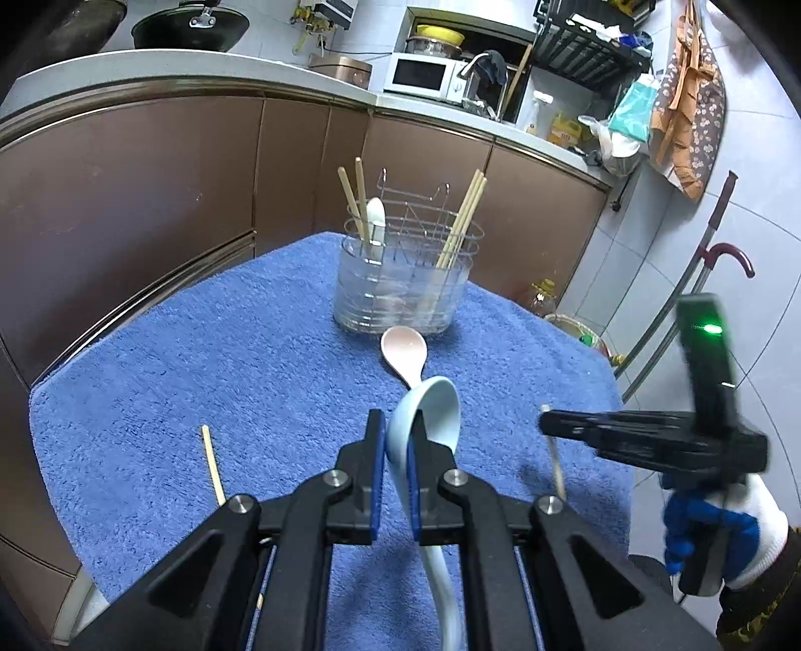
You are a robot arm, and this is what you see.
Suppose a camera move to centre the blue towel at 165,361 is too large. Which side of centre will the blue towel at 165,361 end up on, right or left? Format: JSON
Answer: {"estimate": "right"}
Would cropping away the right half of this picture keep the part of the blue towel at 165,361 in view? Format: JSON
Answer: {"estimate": "yes"}
